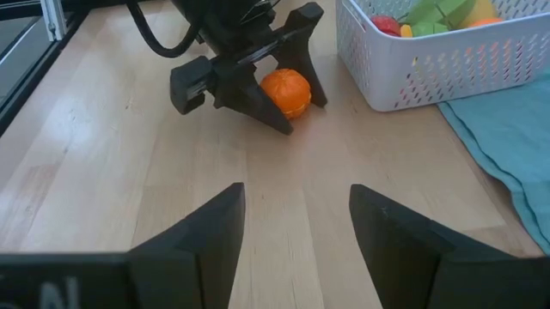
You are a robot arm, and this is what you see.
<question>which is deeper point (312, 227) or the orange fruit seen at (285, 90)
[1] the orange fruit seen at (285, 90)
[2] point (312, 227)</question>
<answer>[1] the orange fruit seen at (285, 90)</answer>
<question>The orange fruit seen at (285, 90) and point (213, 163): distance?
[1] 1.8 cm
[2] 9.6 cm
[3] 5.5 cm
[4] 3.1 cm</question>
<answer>[2] 9.6 cm</answer>
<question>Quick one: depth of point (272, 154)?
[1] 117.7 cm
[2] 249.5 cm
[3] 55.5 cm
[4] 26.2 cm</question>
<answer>[4] 26.2 cm</answer>
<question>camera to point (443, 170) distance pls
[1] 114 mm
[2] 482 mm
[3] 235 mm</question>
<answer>[3] 235 mm</answer>
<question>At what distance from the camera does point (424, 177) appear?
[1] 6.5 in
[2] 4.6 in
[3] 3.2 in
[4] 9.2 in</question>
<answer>[4] 9.2 in</answer>
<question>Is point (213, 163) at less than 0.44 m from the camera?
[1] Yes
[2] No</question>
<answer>[1] Yes</answer>
